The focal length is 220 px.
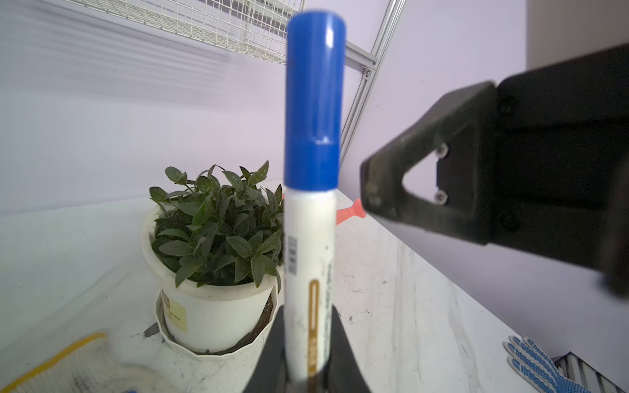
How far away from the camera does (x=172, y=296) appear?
0.22m

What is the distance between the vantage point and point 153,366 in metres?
0.25

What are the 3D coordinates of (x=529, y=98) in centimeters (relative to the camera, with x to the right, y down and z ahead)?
(8.7, -3.5, 8.7)

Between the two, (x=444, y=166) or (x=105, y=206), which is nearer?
(x=444, y=166)

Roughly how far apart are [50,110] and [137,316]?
0.965ft

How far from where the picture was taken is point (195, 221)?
0.19 metres

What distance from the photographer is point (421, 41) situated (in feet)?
1.94

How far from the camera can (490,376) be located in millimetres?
375

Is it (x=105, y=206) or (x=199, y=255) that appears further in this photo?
(x=105, y=206)

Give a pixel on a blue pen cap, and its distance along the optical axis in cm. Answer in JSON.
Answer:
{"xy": [313, 102], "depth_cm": 4.7}

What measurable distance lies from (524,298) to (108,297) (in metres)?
0.80

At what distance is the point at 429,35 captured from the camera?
0.58m

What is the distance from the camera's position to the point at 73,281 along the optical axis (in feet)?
0.95

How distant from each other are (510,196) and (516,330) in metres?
0.66

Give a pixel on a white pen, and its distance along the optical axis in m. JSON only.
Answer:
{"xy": [308, 259], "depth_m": 0.054}

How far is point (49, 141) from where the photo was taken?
12.71 inches

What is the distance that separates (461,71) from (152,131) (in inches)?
27.36

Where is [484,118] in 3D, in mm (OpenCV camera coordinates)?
(75, -30, 94)

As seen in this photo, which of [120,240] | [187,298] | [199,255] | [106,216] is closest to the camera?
[199,255]
